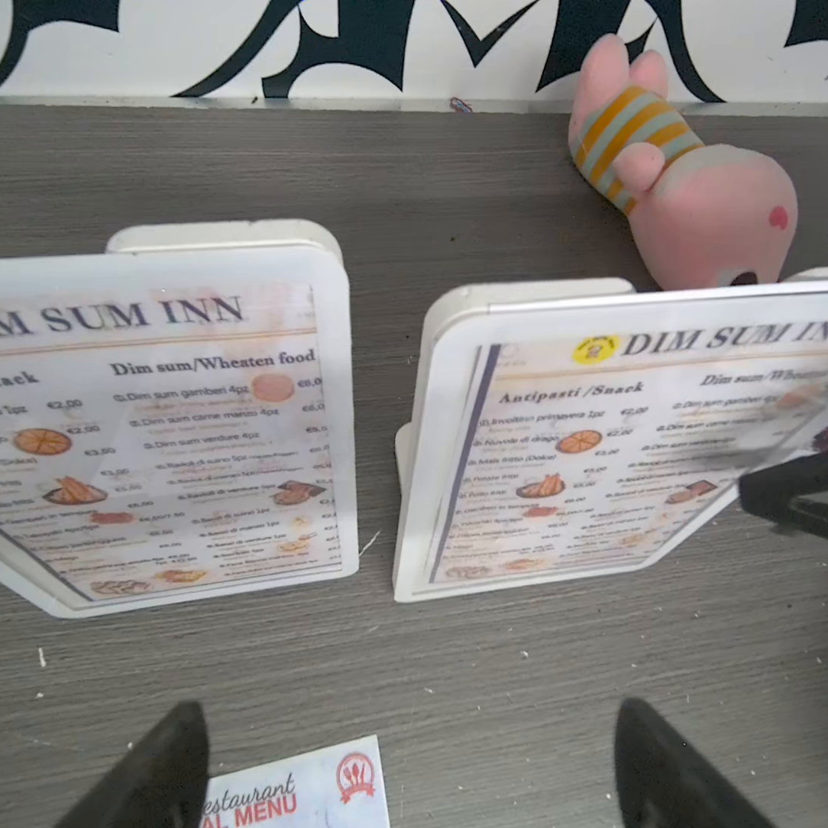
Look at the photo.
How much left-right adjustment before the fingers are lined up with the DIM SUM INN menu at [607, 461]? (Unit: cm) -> Just about 8.1 centimeters to the right.
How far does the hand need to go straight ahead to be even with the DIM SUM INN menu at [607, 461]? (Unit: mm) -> The DIM SUM INN menu at [607, 461] is 115 millimeters ahead.
